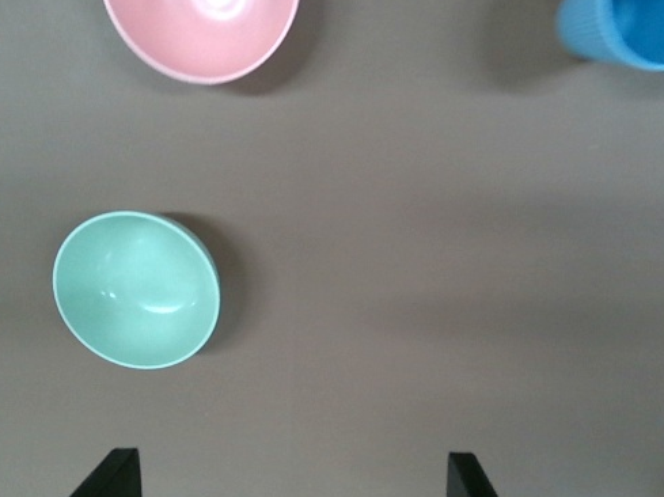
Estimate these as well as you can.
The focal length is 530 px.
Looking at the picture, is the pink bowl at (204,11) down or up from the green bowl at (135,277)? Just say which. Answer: up
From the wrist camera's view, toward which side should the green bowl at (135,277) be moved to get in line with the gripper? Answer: right
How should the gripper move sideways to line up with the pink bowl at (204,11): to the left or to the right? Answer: left
